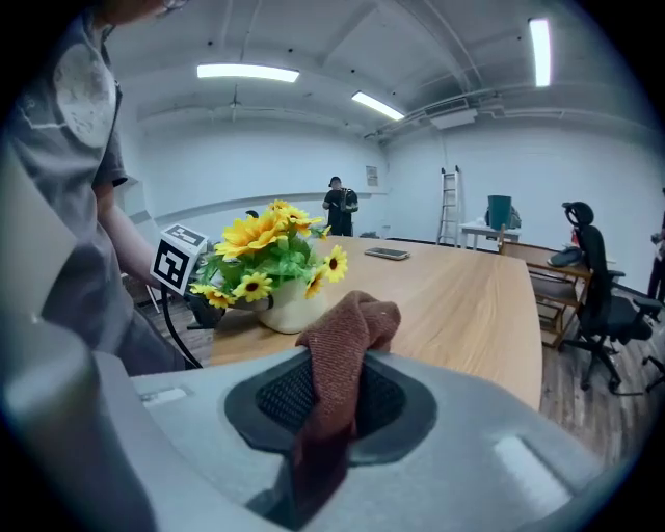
i need the depth for the point at [476, 286]
Round it.

~0.3 m

Please report the distance between the lens and the point at [235, 150]. Round it.

~2.2 m

Depth of the point at [360, 177] from the viewer? Round it.

~3.8 m

How far does the camera sit from the point at [304, 154]? Round it.

~2.9 m

how far away is the point at [235, 150] from the point at [476, 286]
Round it.

~3.6 m

Which is at less depth: the point at [210, 323] or the point at [449, 256]?

The point at [210, 323]

